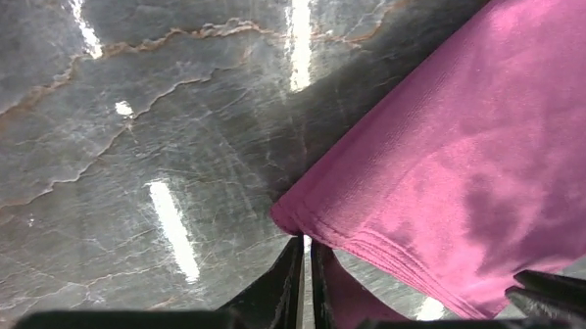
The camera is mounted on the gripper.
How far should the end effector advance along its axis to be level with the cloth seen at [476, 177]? 3.1 cm
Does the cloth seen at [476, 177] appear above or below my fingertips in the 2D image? above
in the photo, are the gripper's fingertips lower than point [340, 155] yes
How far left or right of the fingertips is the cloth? 7.3 cm right
